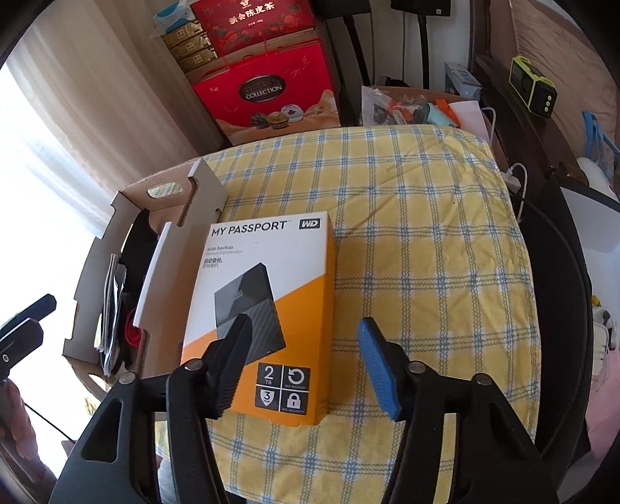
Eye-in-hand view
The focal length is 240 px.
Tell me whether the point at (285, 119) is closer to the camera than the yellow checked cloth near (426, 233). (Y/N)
N
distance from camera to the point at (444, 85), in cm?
about 65.1 cm
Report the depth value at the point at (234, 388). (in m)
about 0.084 m
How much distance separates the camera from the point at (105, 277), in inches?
about 9.6 in
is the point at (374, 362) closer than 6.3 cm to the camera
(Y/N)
N
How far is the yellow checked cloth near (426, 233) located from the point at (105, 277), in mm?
about 385 mm
